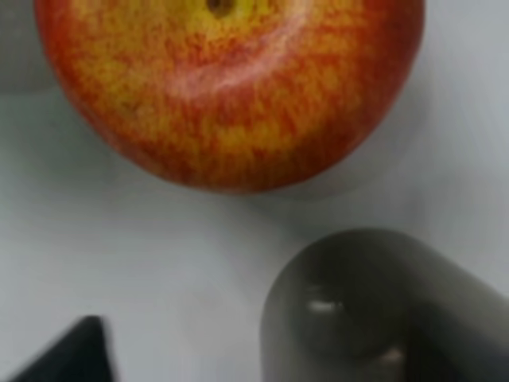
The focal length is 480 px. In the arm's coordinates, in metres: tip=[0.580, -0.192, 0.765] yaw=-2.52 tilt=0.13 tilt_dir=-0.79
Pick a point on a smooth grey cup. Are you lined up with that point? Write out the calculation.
Smooth grey cup: at (374, 311)
Going straight down, the gripper lands at: (268, 251)
Error right in the image ≈ 0.036 m
Error up in the image ≈ -0.021 m
Image right, in the arm's axes = (cos(yaw), sin(yaw)) = (cos(-2.52), sin(-2.52)) = (-0.813, -0.582)
Image up, in the arm's axes = (-sin(yaw), cos(yaw)) = (0.582, -0.813)
Move = error right × image right + error up × image up = 0.036 × (-0.813, -0.582) + (-0.021) × (0.582, -0.813) = (-0.041, -0.004) m
Target = tip + move = (0.580, -0.192) + (-0.041, -0.004) = (0.539, -0.196) m
Distance to move = √((-0.041)² + (-0.004)²) = 0.041 m
Lined up (within 0.02 m)? 0.041 ≥ 0.02, so no
